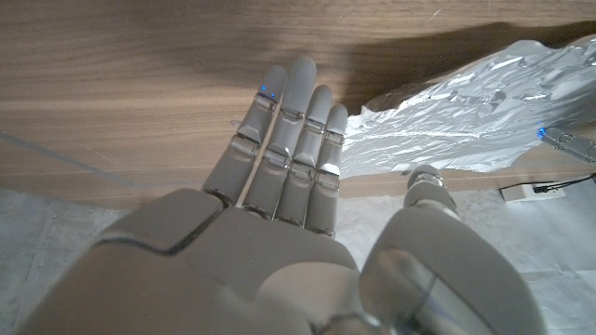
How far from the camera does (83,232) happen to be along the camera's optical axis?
1.746ft

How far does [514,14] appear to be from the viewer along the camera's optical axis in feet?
0.465

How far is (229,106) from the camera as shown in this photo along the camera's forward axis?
0.695ft

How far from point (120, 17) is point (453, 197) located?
2.865 feet

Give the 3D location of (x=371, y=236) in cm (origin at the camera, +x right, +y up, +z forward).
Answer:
(21.7, -18.0, 64.9)

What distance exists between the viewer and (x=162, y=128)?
9.45 inches

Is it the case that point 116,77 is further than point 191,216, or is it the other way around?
point 116,77

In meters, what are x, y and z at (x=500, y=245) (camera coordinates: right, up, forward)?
(0.614, -0.201, 0.639)

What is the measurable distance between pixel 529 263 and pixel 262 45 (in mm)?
915

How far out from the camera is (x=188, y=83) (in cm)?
17.9

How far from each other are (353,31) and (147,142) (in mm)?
272

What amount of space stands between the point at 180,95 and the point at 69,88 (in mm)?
86

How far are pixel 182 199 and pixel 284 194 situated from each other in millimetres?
48

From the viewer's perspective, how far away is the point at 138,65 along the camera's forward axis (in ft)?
0.522

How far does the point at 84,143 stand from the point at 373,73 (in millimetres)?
349

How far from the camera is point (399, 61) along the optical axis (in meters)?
0.173

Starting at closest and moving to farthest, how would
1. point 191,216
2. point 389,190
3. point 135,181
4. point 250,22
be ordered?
point 191,216
point 250,22
point 135,181
point 389,190

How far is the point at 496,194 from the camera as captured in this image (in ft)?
2.390

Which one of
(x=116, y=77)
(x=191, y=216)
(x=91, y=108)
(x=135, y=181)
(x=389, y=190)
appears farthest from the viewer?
(x=389, y=190)

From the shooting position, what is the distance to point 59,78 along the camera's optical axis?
0.166 meters

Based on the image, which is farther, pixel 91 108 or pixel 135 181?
pixel 135 181

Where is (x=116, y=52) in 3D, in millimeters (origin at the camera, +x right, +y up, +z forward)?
(-132, 81, 148)

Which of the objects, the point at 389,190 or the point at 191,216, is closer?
the point at 191,216
